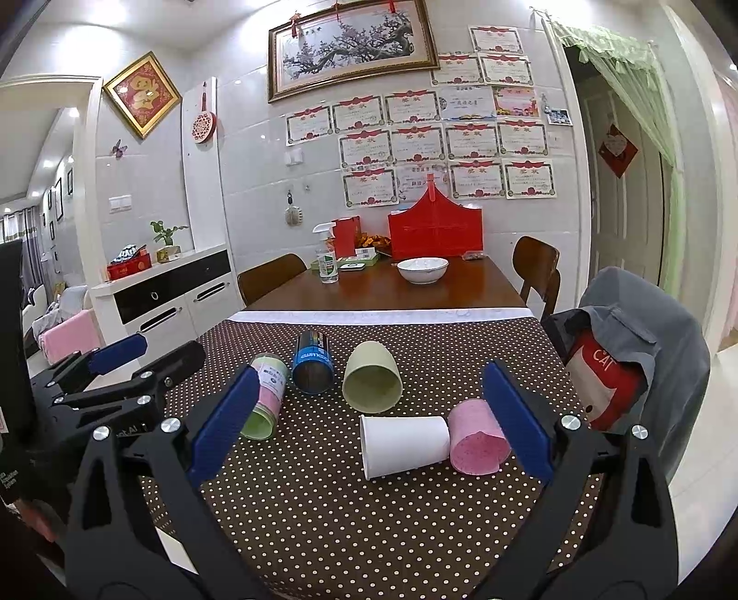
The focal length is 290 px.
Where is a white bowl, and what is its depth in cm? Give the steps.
Position in the image: (421, 272)
Endpoints: (400, 272), (446, 269)
Span in pixels = √((446 − 400)² + (272 − 269)²) = 46 px
Real span ≈ 14.7 cm
Depth = focal length × real span / span in pixels = 290 × 14.7 / 46 = 92.7 cm
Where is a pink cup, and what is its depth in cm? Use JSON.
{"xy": [480, 447], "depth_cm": 23.6}
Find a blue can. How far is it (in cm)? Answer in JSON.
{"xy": [311, 365], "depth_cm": 41.5}
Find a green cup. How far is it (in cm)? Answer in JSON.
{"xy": [372, 384], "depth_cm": 39.1}
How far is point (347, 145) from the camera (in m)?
1.343
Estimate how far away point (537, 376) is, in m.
0.373
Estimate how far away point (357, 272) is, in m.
1.148
